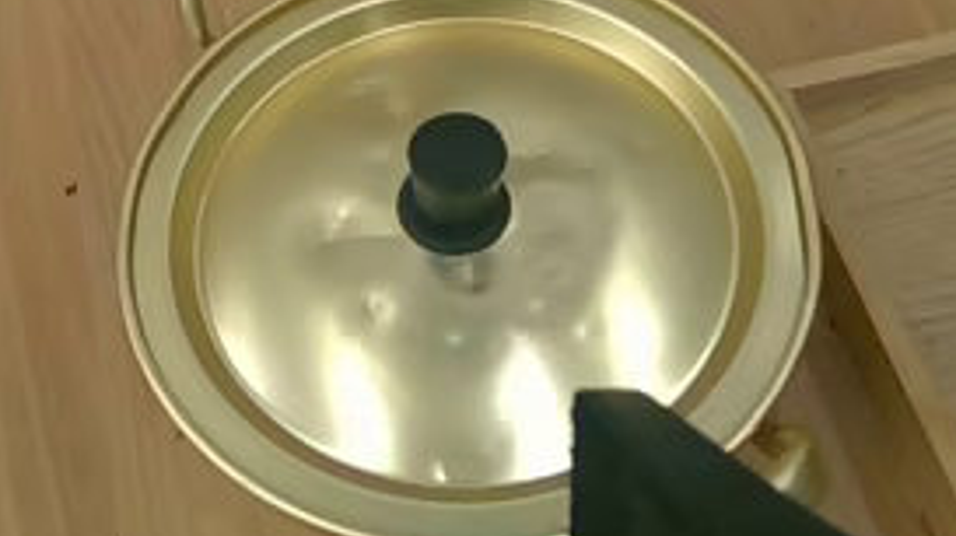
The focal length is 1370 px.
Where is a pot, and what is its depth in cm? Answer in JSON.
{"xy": [467, 236], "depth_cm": 32.7}
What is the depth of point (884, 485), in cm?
36.1
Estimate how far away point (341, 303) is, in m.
0.328
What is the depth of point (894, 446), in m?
0.364
